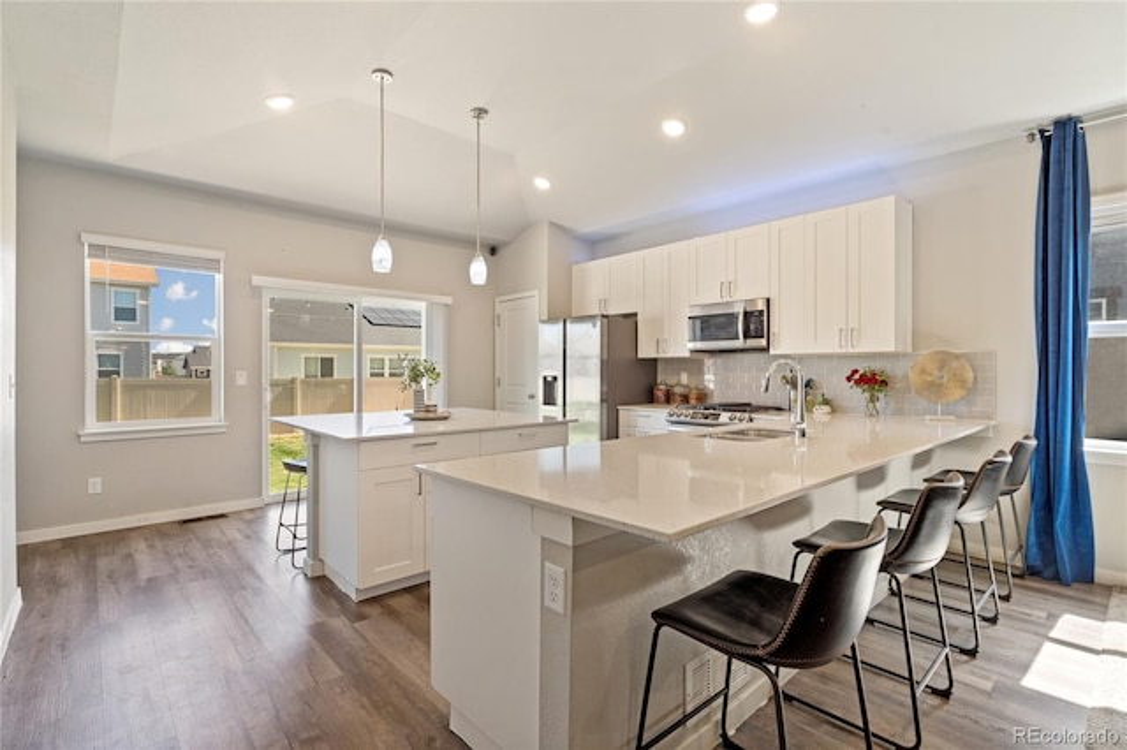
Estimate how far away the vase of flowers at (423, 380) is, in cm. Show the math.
Edges: (420, 357), (420, 411)
Physical size ≈ 36.4 cm
Apparent size = 411 − 357 = 54 px
Focal length ≈ 550 px
Depth = focal length × physical size ÷ apparent size = 550 × 36.4 ÷ 54 = 370.7 cm
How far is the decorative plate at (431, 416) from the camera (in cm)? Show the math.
Edges: (406, 417), (451, 415)
Physical size ≈ 29.5 cm
Apparent size = √((451 − 406)² + (417 − 415)²) = 45 px
Depth = focal length × physical size ÷ apparent size = 550 × 29.5 ÷ 45 = 360.6 cm
